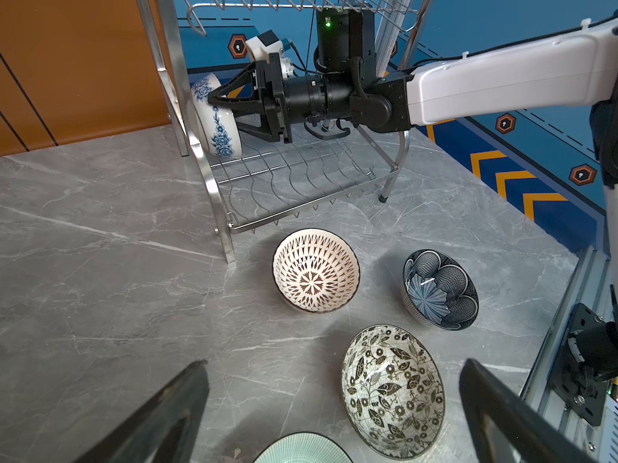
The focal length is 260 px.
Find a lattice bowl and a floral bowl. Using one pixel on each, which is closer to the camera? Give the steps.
Lattice bowl: at (316, 264), depth ~ 38.1 cm
Floral bowl: at (391, 380), depth ~ 31.9 cm
Comparison: 31.9 < 38.1
Closer to the camera: floral bowl
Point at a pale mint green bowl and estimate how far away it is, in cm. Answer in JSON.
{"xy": [301, 447], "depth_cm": 23.5}
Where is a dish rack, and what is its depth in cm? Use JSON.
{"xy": [280, 179], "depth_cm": 49.2}
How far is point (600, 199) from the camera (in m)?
0.568
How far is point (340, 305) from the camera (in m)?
0.313
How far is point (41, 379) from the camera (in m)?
0.250
